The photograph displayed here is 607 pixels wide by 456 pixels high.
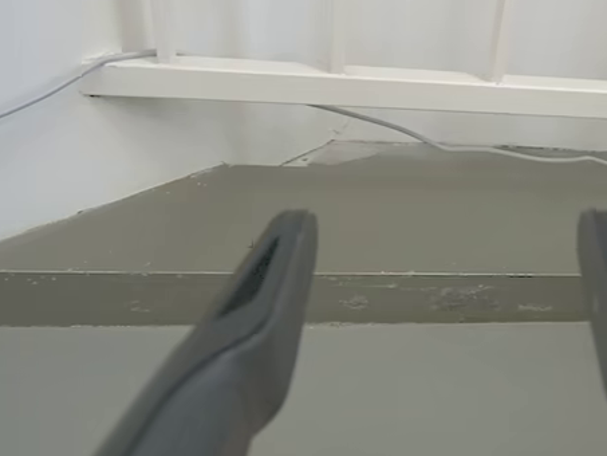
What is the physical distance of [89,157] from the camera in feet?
2.70

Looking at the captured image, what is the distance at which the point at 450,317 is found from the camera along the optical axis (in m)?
0.78

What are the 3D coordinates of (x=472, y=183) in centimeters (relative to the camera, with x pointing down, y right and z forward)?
(-6.5, 24.1, 91.8)

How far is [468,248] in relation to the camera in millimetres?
795

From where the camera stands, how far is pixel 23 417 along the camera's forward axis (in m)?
0.70

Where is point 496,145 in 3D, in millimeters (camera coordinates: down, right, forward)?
(-135, 311, 1025)

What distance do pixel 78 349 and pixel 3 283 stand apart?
0.348 ft

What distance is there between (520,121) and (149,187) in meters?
0.56

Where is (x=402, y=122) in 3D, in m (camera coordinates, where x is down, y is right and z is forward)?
(-0.163, 0.151, 0.992)

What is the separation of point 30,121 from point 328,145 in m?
0.43

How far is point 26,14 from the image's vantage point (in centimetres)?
68.9

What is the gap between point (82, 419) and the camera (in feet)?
2.28

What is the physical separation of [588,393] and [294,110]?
56.9cm

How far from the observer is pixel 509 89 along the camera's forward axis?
29.73 inches

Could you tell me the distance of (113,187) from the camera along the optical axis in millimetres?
867

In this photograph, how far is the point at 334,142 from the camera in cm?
103.8

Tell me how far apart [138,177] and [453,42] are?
0.50 meters

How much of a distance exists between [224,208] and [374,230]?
0.19 metres
